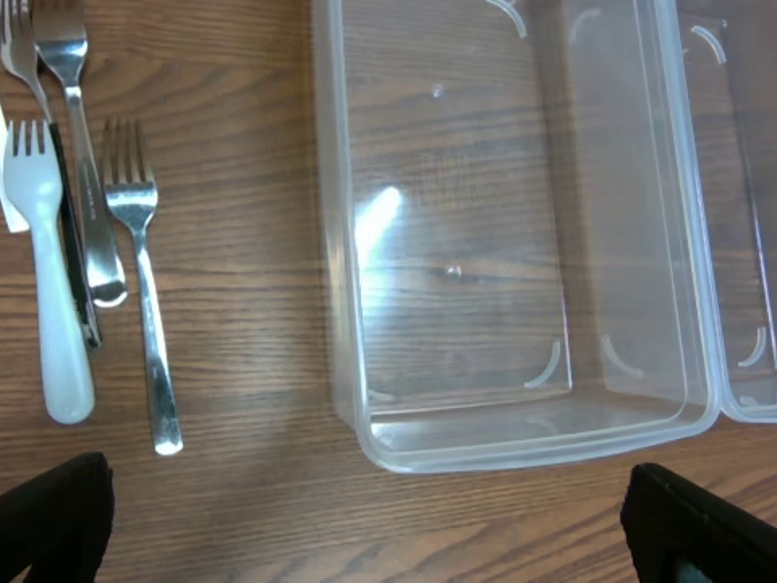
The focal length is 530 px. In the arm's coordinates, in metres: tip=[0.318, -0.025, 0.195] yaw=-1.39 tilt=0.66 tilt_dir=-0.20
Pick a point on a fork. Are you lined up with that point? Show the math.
Fork: at (130, 185)
Spot straight below the gripper: (264, 407)
Error right in the image ≈ -0.076 m
Error up in the image ≈ 0.117 m
Image right, in the arm's axes = (cos(yaw), sin(yaw)) = (cos(-1.39), sin(-1.39)) = (0.180, -0.984)
Image up, in the arm's axes = (-sin(yaw), cos(yaw)) = (0.984, 0.180)
Move = error right × image right + error up × image up = -0.076 × (0.180, -0.984) + 0.117 × (0.984, 0.180) = (0.101, 0.096) m
Goal = tip + move = (0.318, -0.025) + (0.101, 0.096) = (0.419, 0.071) m
Length of the move = √(0.101² + 0.096²) = 0.139 m
Lined up (within 0.02 m)? 0.139 ≥ 0.02, so no
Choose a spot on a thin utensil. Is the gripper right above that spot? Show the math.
Thin utensil: at (33, 169)
Spot straight below the gripper: (264, 407)
Error right in the image ≈ -0.122 m
Error up in the image ≈ 0.119 m
Image right, in the arm's axes = (cos(yaw), sin(yaw)) = (cos(-1.39), sin(-1.39)) = (0.180, -0.984)
Image up, in the arm's axes = (-sin(yaw), cos(yaw)) = (0.984, 0.180)
Move = error right × image right + error up × image up = -0.122 × (0.180, -0.984) + 0.119 × (0.984, 0.180) = (0.095, 0.141) m
Goal = tip + move = (0.318, -0.025) + (0.095, 0.141) = (0.413, 0.116) m
Length of the move = √(0.095² + 0.141²) = 0.170 m
Lined up (within 0.02 m)? 0.170 ≥ 0.02, so no
